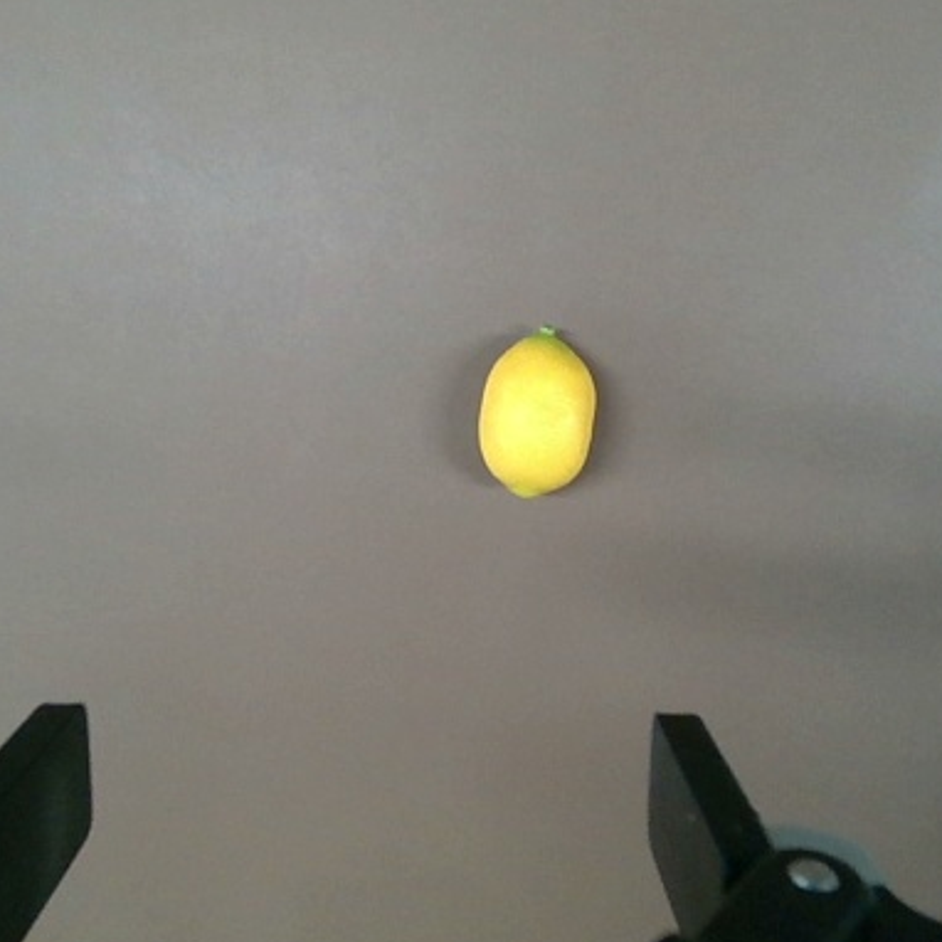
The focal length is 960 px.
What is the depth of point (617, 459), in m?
0.558
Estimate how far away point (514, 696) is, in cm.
57.9
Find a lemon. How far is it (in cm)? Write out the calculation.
Position in the image: (536, 413)
Edge pixels: (523, 497), (551, 329)
Span in pixels = √((551 − 523)² + (497 − 329)²) = 170 px
Physical span ≈ 9.3 cm
Distance from the camera = focal length × physical span ÷ span in pixels = 960 × 9.3 ÷ 170 = 52.5 cm
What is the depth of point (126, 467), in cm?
58.9
